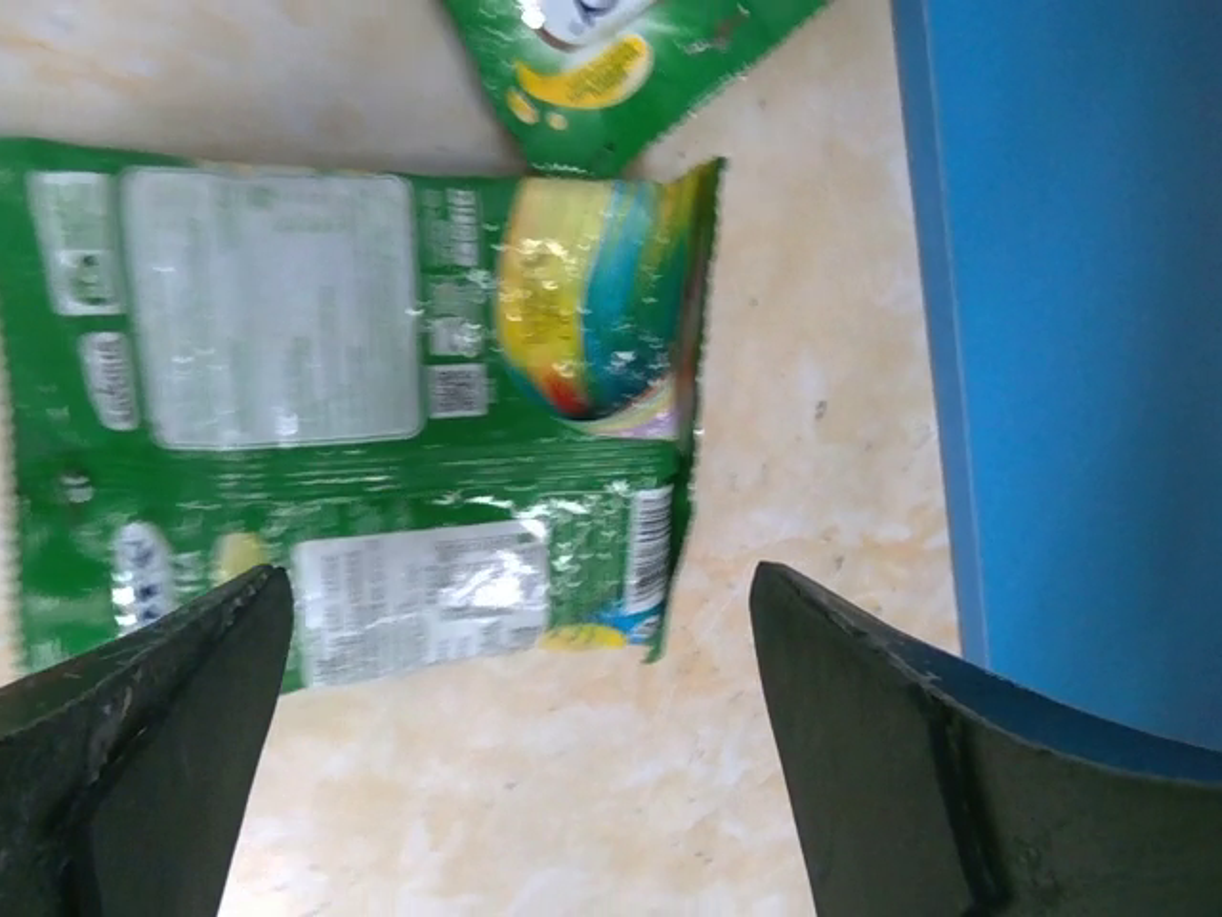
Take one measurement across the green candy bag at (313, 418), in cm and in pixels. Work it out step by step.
Physical size ≈ 15.7 cm
Edge pixels: (10, 408), (693, 432)
Size in the image = √((693 − 10)² + (432 − 408)²) = 683 px
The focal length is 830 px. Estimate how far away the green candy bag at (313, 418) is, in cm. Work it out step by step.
Distance = focal length × physical size / size in the image = 830 × 15.7 / 683 = 19.1 cm
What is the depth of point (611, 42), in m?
0.198
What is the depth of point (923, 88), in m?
0.239
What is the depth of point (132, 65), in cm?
17.5
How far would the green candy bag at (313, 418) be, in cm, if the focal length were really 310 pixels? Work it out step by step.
Distance = focal length × physical size / size in the image = 310 × 15.7 / 683 = 7.1 cm
